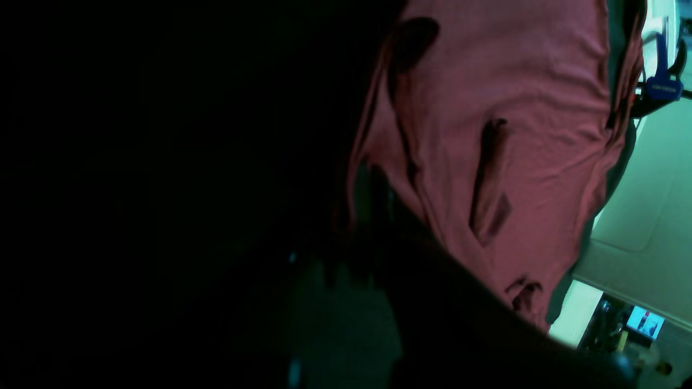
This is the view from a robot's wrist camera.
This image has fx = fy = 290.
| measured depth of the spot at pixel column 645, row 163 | 0.724 m |
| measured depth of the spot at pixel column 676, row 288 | 0.602 m |
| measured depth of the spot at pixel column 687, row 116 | 0.713 m |
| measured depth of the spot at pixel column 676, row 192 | 0.667 m |
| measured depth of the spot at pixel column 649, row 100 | 0.521 m |
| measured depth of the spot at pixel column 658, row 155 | 0.716 m |
